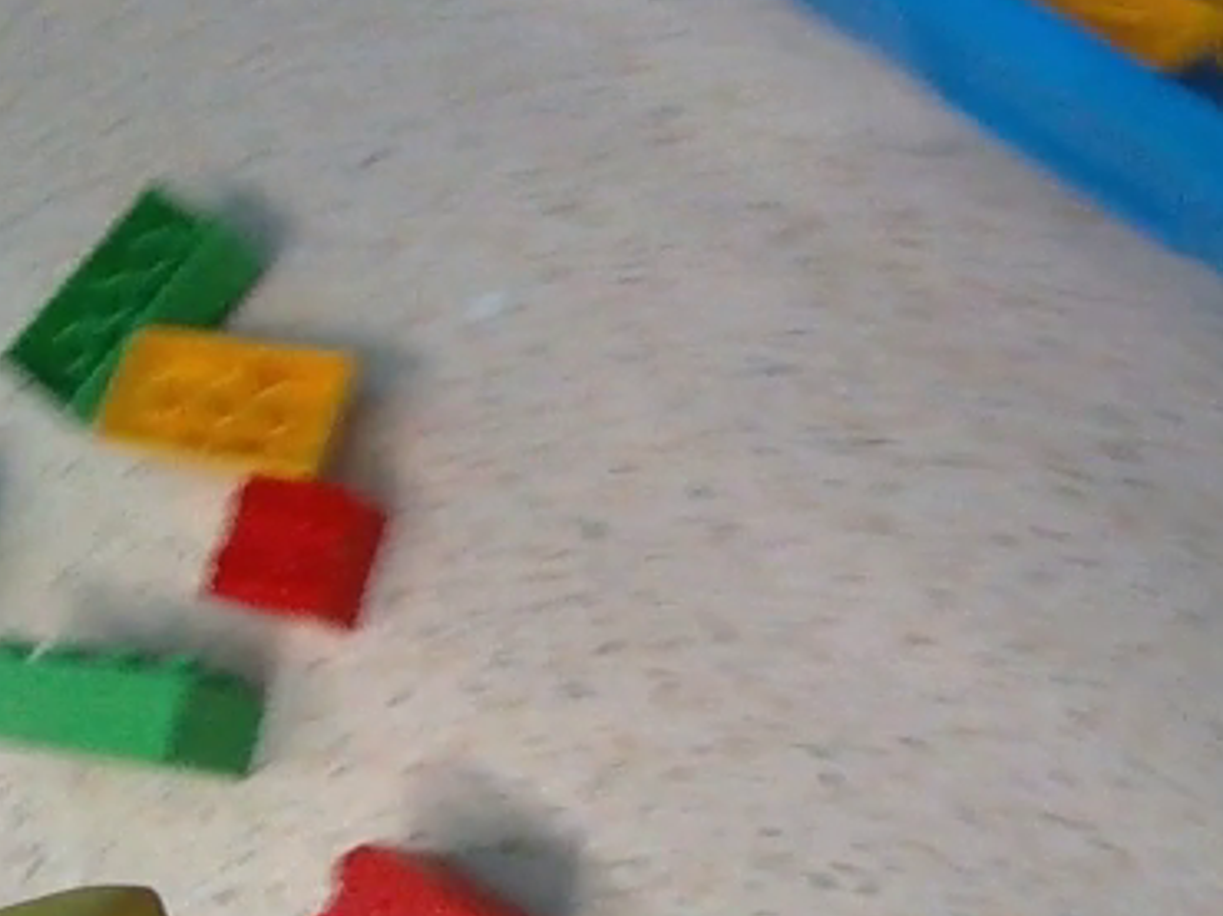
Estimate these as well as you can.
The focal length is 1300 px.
Teleop here, how wide is the yellow lego located at <193, 391> so I can set the jaws?
3.2 cm wide.

Depth estimate for the green brick located at <84, 702>, please.
Its depth is about 28.6 cm.

